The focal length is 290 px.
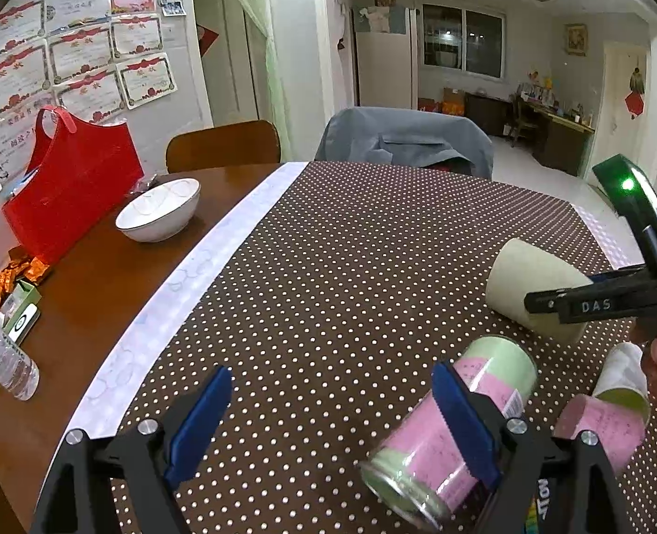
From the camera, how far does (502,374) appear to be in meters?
0.151

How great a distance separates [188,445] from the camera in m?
0.067

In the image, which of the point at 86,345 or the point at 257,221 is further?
the point at 257,221

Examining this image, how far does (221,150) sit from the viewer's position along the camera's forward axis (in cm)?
79.0

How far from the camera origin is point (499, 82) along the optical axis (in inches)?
130.99

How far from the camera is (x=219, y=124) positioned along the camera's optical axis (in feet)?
6.443

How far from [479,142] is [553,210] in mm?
345

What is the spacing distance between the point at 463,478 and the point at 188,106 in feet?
4.887

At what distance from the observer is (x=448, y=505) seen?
101mm

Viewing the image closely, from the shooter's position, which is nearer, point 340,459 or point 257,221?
point 340,459

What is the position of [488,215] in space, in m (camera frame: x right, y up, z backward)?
(0.264, 0.091, -0.420)

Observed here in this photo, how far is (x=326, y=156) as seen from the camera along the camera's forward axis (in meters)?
0.811

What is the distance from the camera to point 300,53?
167.8 centimetres

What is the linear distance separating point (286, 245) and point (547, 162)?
387.3 cm

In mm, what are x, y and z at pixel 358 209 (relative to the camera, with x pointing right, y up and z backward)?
(47, 91, -442)

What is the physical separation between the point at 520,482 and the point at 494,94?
5228mm

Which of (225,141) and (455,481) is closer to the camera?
(455,481)
